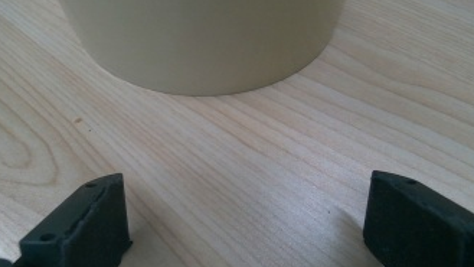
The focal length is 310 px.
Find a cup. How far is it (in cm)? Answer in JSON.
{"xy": [185, 44], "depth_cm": 11.0}
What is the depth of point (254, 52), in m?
0.12
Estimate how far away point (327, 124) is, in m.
0.12
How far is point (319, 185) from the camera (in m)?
0.11
